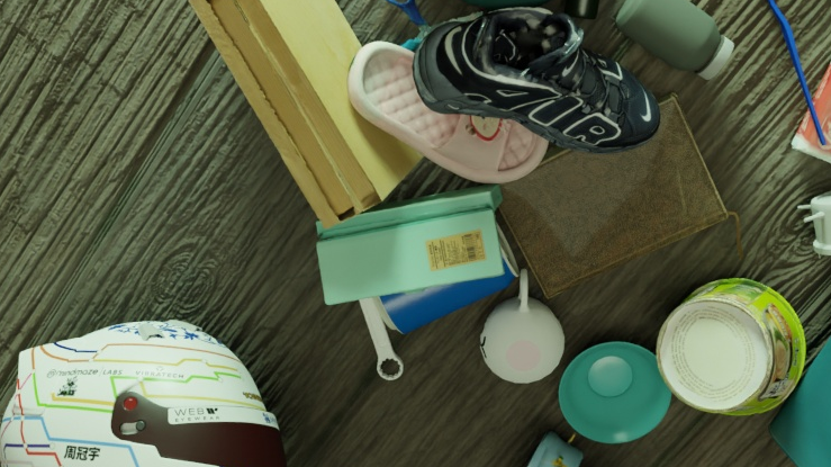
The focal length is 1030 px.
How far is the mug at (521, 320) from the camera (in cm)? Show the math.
Edges: (524, 268), (515, 383)
Real size parallel to the image plane ≈ 12.3 cm
Size in the image = √((524 − 515)² + (383 − 268)²) = 115 px
Distance = focal length × real size / size in the image = 1030 × 12.3 / 115 = 110.2 cm
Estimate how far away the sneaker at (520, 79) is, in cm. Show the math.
Edges: (412, 49), (659, 119)
Real size parallel to the image plane ≈ 23.3 cm
Size in the image = √((659 − 412)² + (119 − 49)²) = 257 px
Distance = focal length × real size / size in the image = 1030 × 23.3 / 257 = 93.4 cm
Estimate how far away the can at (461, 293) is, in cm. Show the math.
Edges: (386, 326), (509, 250)
Real size parallel to the image plane ≈ 15.2 cm
Size in the image = √((509 − 386)² + (326 − 250)²) = 145 px
Distance = focal length × real size / size in the image = 1030 × 15.2 / 145 = 108.0 cm
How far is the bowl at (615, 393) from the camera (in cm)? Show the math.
Edges: (558, 397), (672, 397)
Real size parallel to the image plane ≈ 12.6 cm
Size in the image = 672 − 558 = 114 px
Distance = focal length × real size / size in the image = 1030 × 12.6 / 114 = 113.8 cm
